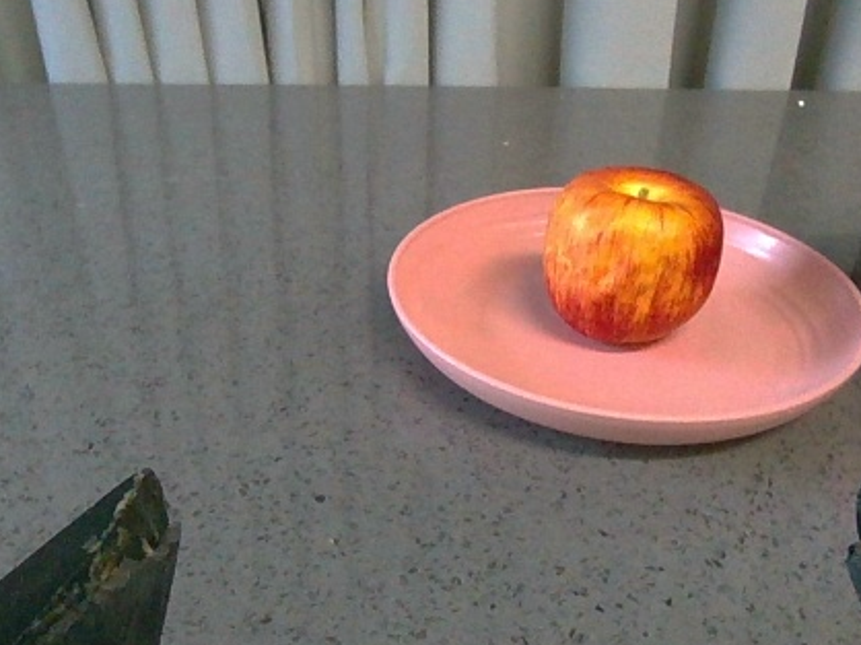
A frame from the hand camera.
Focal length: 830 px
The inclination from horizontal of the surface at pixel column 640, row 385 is 2 deg.
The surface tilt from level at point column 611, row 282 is 84 deg.
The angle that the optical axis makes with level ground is 30 deg.
